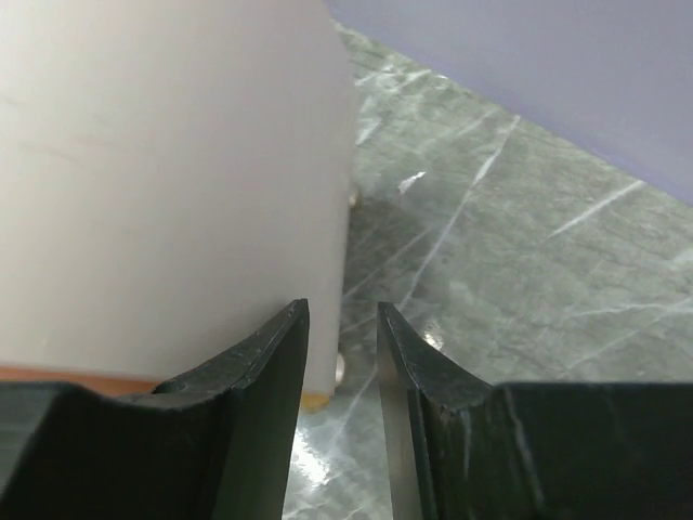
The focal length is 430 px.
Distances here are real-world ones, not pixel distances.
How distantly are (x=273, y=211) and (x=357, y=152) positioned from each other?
20.0cm

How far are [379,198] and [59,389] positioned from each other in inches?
11.70

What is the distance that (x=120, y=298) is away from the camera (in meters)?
0.12

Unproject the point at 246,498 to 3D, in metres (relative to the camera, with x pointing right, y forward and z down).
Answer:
(-0.020, 0.079, 0.045)

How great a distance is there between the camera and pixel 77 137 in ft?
0.37

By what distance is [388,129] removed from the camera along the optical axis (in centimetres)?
34.0

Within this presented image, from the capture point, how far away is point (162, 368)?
0.12m

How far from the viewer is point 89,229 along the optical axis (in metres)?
0.11

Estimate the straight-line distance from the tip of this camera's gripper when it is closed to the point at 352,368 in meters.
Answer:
0.15

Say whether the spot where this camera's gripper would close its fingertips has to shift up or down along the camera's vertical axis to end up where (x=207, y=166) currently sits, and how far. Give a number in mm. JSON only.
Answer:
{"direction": "up", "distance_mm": 48}

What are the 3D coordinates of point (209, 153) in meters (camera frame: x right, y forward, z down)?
(-0.047, 0.136, -0.034)

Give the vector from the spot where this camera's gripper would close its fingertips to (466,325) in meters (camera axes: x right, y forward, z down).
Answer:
(0.078, 0.128, 0.026)

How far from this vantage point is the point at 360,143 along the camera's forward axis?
34.4 cm

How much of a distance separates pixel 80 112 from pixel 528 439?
13.1 centimetres

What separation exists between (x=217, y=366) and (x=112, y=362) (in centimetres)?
4.3

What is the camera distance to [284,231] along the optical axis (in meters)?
0.16

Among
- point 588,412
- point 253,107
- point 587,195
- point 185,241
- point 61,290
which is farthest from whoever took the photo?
point 587,195

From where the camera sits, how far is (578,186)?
28.1 centimetres

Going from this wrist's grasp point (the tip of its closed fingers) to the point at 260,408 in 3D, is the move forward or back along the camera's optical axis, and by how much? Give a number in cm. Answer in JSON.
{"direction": "back", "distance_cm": 6.2}

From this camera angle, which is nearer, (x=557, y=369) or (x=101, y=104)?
(x=101, y=104)

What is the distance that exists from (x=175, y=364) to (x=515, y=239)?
0.755 feet

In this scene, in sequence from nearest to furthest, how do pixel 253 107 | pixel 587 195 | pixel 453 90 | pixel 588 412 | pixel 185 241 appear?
pixel 588 412 → pixel 185 241 → pixel 253 107 → pixel 587 195 → pixel 453 90

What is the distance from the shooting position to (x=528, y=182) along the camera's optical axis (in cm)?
29.2

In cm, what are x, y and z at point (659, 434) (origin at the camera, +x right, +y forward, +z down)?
(2.3, 3.2, 1.3)

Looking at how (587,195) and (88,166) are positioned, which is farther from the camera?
(587,195)

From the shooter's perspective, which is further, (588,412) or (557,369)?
(557,369)

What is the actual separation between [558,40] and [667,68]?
59mm
